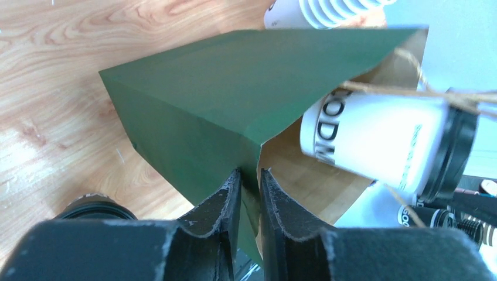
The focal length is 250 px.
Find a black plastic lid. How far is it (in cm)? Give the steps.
Location: (459, 128)
Opposite edges: (437, 197), (466, 112)
Size in pixels = √((466 − 437)² + (197 − 112)²) = 90 px
True size ≈ 6.2 cm
Distance from the camera = focal length × true size / size in pixels = 250 × 6.2 / 90 = 17.2 cm
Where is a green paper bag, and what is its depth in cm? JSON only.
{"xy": [213, 95], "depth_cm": 17.8}
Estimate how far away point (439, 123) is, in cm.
16.7
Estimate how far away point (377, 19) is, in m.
0.653
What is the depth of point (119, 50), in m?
0.340
